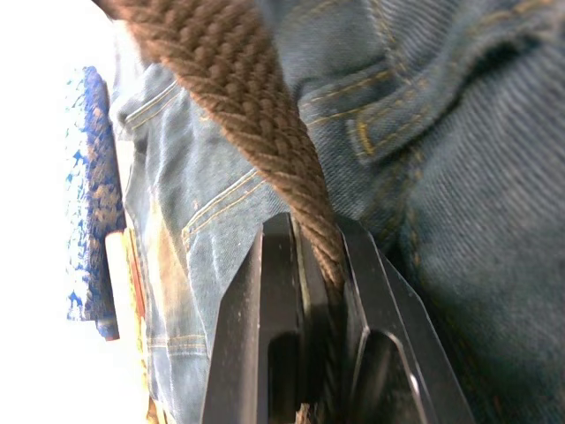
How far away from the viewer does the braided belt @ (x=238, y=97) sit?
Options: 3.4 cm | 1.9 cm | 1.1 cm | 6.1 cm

6.1 cm

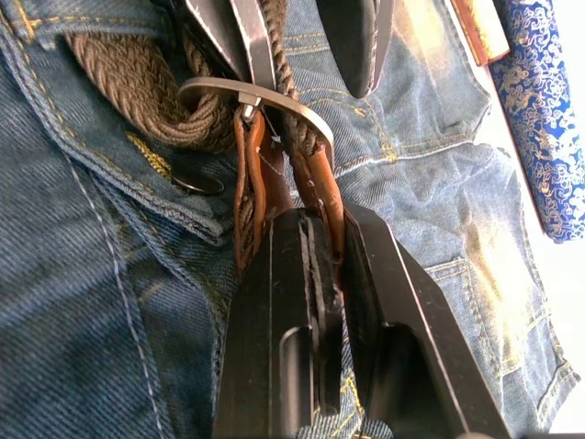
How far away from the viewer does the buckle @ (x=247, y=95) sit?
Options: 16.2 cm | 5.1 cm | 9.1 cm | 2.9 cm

9.1 cm

